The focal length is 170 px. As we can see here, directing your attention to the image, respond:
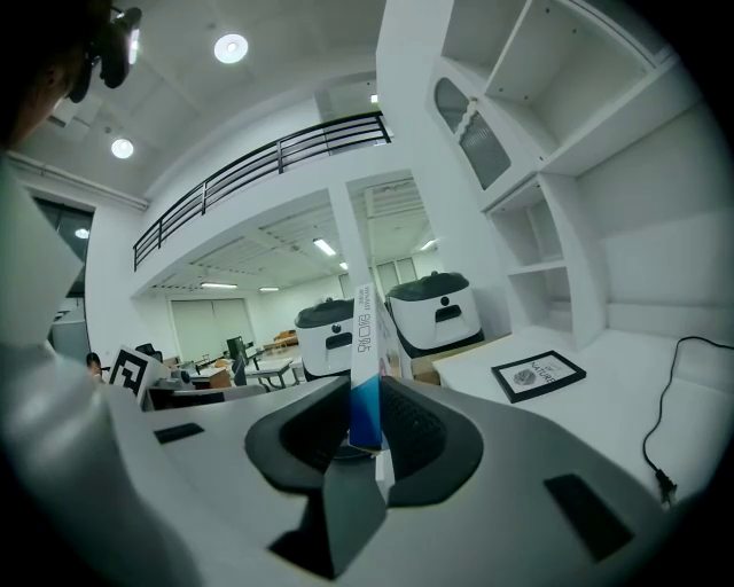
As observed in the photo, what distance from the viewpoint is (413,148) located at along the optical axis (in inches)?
55.72

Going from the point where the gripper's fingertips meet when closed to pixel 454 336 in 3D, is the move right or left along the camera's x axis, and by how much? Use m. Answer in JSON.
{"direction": "right", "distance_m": 0.515}

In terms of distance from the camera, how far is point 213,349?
4237 mm

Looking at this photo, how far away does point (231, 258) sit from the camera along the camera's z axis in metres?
3.137

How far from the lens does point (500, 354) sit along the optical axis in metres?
0.458

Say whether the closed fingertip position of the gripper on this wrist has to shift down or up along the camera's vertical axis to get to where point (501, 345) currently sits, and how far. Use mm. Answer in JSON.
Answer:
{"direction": "down", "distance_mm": 137}

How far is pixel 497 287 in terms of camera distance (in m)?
0.921

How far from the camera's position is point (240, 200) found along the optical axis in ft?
5.918

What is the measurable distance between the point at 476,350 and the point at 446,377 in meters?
0.197

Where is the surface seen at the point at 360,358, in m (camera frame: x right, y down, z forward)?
(-0.004, 0.046, 0.117)

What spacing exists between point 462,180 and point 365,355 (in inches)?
50.47

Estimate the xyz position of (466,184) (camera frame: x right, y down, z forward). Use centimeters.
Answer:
(64.0, -69.0, 90.7)

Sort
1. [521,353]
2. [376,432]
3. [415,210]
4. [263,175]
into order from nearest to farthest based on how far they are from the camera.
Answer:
[376,432]
[521,353]
[263,175]
[415,210]

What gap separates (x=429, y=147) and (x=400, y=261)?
4343mm

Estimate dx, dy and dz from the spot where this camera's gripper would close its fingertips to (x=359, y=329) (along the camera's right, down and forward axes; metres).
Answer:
(0.002, -0.025, 0.023)

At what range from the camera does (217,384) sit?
1.962m

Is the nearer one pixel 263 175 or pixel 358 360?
pixel 358 360

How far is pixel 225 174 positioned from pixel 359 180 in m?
2.296

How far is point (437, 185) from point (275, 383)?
2.925 meters

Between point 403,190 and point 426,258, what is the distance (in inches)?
124.93

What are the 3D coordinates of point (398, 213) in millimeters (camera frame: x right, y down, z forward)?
(673, -1609, 3339)

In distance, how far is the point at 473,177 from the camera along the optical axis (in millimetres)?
532

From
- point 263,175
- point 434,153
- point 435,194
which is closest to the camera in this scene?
point 434,153

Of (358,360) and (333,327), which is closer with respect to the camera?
(358,360)

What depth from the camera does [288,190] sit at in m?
1.773

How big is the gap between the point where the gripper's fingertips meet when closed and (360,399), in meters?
0.018

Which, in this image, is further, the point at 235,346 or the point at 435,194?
the point at 235,346
